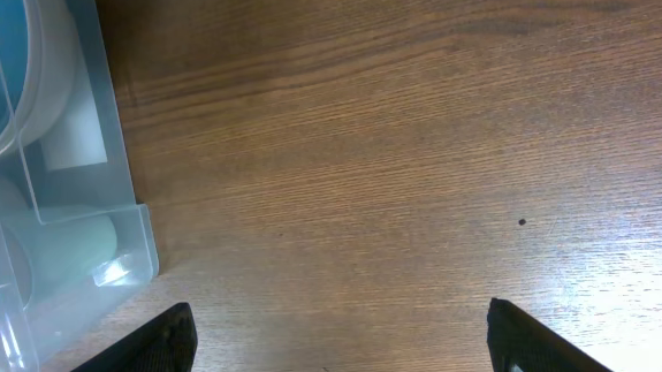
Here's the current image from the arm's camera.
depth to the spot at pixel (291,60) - 277 mm
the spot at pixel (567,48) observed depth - 235 mm
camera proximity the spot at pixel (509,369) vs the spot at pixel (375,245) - the spot at pixel (509,369)
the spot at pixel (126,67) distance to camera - 311 mm
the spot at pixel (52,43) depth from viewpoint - 268 mm
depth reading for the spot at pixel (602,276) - 252 mm
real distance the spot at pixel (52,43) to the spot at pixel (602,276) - 421 mm
